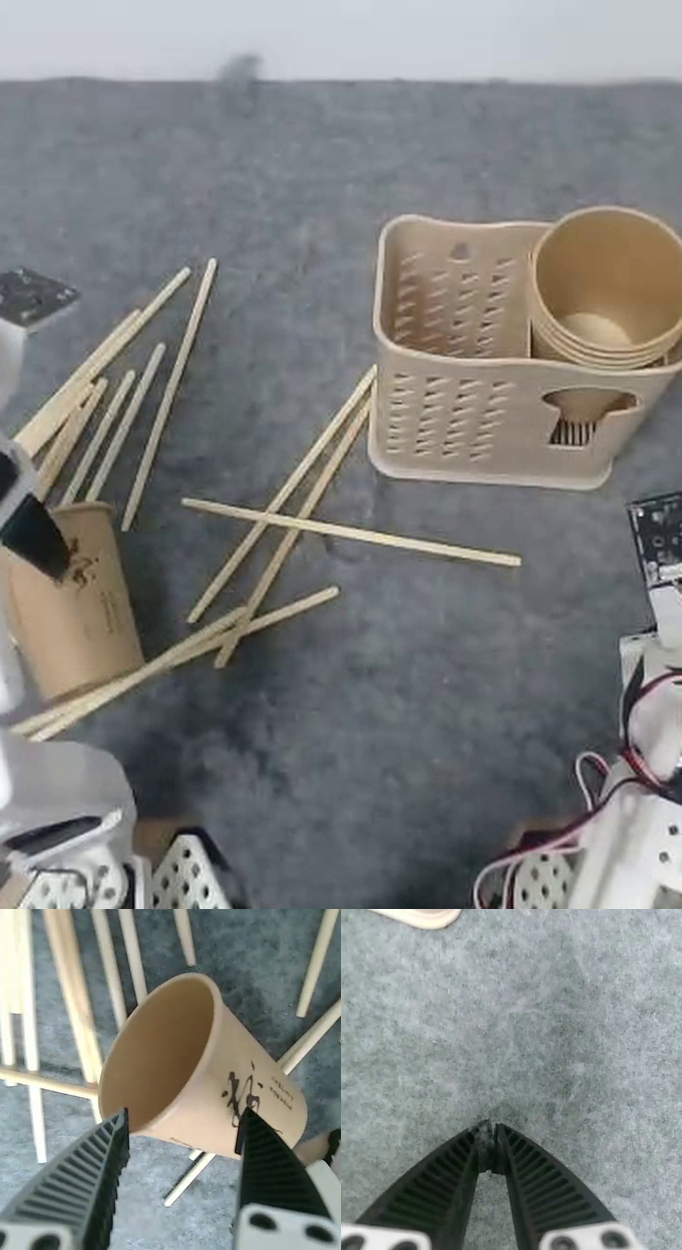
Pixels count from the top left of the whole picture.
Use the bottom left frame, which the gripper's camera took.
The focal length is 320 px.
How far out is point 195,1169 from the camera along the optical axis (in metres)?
0.232

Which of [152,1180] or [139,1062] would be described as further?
[152,1180]

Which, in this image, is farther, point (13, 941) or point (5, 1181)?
point (5, 1181)

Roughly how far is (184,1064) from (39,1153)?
4.50 inches

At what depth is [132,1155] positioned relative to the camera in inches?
8.65

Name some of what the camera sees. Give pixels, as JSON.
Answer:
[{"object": "paper cup", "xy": [193, 1058]}]

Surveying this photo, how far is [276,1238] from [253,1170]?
23mm

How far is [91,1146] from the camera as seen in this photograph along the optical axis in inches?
4.06

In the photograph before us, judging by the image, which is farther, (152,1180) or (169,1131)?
(152,1180)

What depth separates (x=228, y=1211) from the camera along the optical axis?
256 millimetres

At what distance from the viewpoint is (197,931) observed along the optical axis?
0.522 ft

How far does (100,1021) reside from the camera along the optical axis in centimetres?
17.4

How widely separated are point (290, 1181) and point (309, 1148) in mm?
165

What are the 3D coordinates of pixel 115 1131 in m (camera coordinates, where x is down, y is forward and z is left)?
(0.018, 0.111, 0.019)

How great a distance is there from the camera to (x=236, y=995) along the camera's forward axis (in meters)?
0.175

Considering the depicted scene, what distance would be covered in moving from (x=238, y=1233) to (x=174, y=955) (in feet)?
0.439

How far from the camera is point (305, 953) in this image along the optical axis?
0.168 meters

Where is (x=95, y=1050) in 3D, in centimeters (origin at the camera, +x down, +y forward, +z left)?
(-1.6, 18.0, 4.2)
